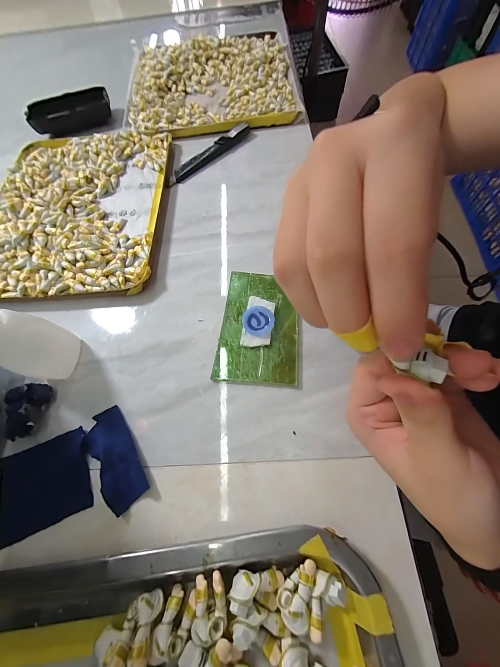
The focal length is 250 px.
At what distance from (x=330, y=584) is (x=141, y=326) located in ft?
0.742

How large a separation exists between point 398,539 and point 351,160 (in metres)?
0.209

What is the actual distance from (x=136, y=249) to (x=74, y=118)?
0.262m

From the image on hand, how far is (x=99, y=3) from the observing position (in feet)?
1.917

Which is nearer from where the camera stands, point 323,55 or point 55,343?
point 55,343

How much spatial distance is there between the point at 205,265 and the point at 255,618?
258 millimetres

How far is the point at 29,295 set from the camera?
0.239 meters

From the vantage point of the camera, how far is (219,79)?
0.374 metres

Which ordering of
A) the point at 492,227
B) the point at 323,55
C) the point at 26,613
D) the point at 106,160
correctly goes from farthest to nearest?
the point at 323,55
the point at 492,227
the point at 106,160
the point at 26,613

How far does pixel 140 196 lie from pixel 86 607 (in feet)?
1.185

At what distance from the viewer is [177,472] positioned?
0.591 ft

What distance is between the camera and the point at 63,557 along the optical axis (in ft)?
0.532

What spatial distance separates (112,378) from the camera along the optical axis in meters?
0.210

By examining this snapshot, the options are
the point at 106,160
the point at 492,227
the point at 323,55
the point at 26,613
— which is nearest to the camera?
the point at 26,613

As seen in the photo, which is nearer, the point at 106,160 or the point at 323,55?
the point at 106,160

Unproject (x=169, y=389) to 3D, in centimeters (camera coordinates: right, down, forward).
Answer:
(-6.7, 4.7, 20.4)

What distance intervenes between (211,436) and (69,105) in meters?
0.487

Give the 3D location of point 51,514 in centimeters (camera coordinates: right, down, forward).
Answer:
(-13.9, 12.7, 17.3)

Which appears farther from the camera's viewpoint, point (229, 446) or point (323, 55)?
point (323, 55)

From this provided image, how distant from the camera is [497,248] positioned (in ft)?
3.332

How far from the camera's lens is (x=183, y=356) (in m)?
0.214

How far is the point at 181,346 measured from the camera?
0.713 ft

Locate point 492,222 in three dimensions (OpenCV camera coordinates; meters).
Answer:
(1.006, -0.459, 1.019)
